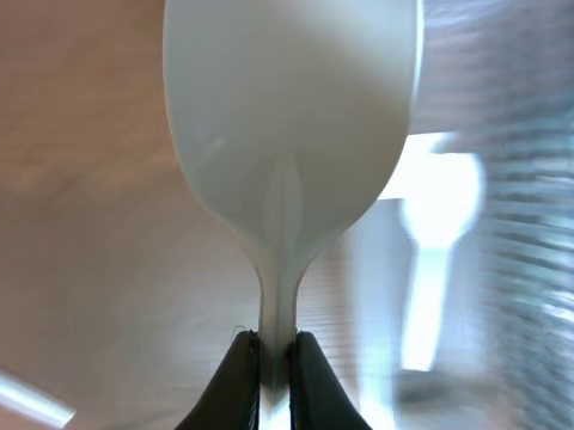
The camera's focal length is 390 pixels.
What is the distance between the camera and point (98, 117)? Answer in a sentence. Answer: The camera is 284 millimetres from point (98, 117).
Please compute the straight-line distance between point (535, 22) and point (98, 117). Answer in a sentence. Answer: They're about 346 millimetres apart.
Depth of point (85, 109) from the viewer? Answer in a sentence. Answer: Its depth is about 283 millimetres.
